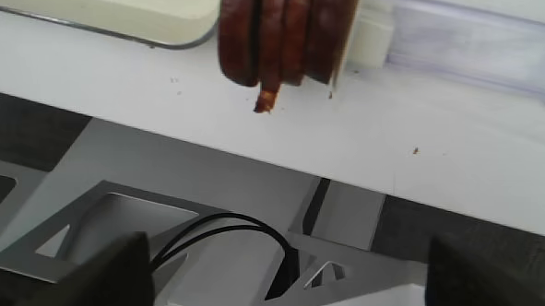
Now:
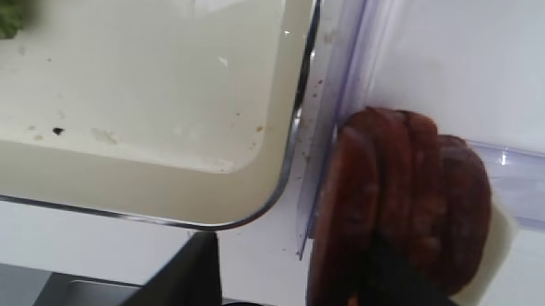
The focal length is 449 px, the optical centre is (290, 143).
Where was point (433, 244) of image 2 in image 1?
[301, 2]
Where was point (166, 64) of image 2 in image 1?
out of view
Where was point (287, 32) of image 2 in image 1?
out of view
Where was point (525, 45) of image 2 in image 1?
out of view
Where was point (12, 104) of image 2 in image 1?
out of view
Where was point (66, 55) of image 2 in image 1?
out of view
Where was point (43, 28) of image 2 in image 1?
out of view
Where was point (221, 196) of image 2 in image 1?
[187, 30]
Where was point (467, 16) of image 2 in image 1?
out of view
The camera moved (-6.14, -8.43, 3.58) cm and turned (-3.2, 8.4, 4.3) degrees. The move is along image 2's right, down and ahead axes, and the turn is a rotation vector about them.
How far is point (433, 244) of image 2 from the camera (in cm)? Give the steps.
In image 1: (301, 2)
Lens distortion: small
Without the rotation = (301, 2) rotated by (3.2, -8.4, -4.3) degrees = (223, -25)
Disparity in y = -25 - 244 = -269 px
Pixels from centre = -25 - 143 = -168 px
Depth = (focal length * move down - pixels from centre * move ahead) / disparity = (449 * (-8.43) - (-168) * 3.58) / (-269) = (-3785.07 - (-601.44)) / (-269) = -3183.63 / (-269) = 11.8 cm
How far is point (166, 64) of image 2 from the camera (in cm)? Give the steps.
In image 1: out of view, so can't triangulate
Depth: about 16.4 cm
